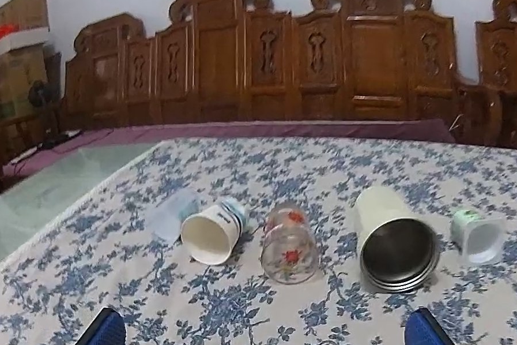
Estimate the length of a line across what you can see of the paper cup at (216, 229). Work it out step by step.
True span ~ 6.5 cm
Endpoints: (203, 209), (231, 253)
Span in the image = sqrt((231 - 203)**2 + (253 - 209)**2) = 52 px
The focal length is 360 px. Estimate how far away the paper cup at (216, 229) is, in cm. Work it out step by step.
Depth = focal length * true span / span in the image = 360 * 6.5 / 52 = 45.0 cm
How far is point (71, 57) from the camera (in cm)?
184.0
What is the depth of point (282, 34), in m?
1.42
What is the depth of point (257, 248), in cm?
47.9
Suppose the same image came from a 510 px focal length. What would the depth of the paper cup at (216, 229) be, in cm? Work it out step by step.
Depth = focal length * true span / span in the image = 510 * 6.5 / 52 = 63.8 cm
